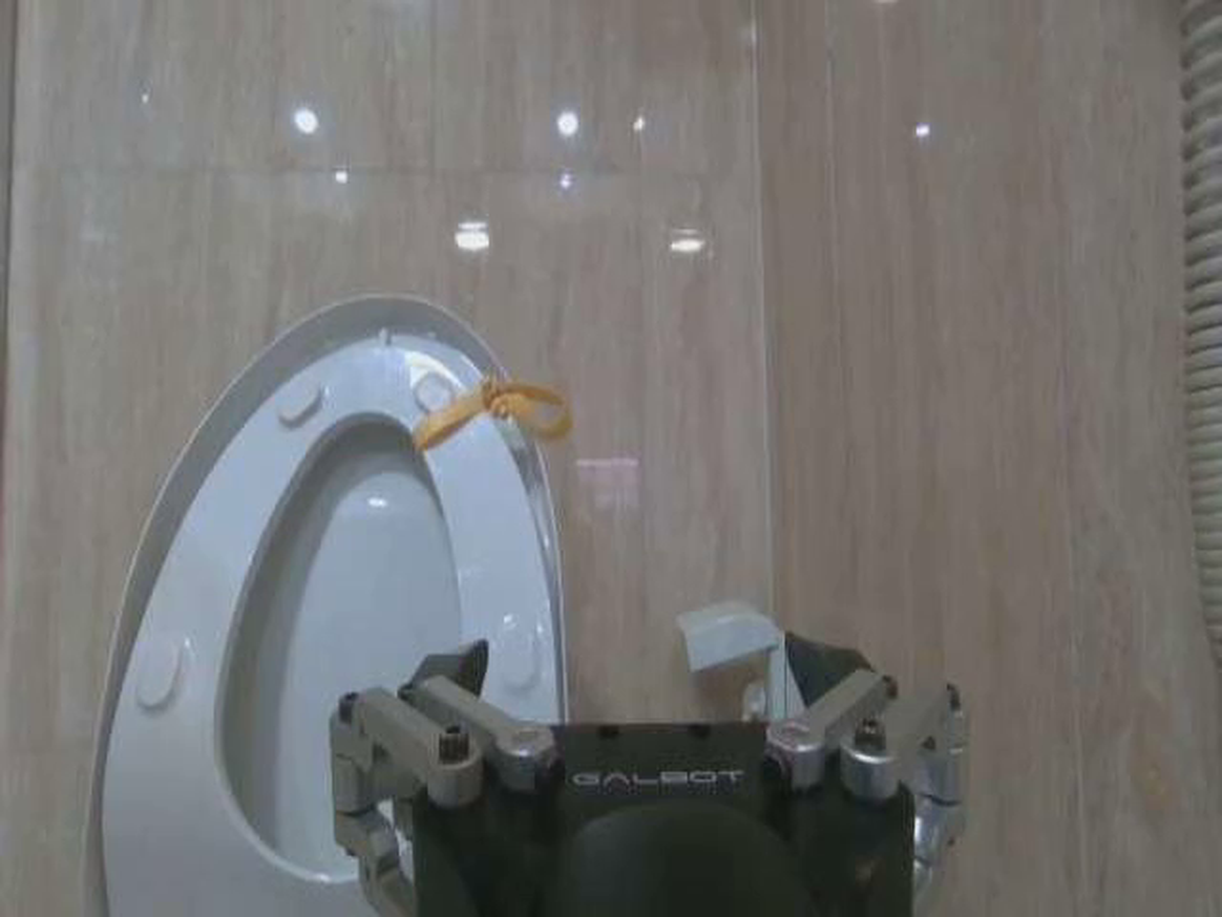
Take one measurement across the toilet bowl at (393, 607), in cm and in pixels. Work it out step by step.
Real span: about 40.3 cm
Edges: (125, 607), (558, 607)
Span in the image = 558 - 125 = 433 px
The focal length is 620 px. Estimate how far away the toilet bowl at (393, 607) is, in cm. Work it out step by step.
Depth = focal length * real span / span in the image = 620 * 40.3 / 433 = 57.7 cm
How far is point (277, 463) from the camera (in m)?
0.60
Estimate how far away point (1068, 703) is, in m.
0.37
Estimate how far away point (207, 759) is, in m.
0.50
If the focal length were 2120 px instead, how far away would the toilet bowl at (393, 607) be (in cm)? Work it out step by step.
Depth = focal length * real span / span in the image = 2120 * 40.3 / 433 = 197.3 cm
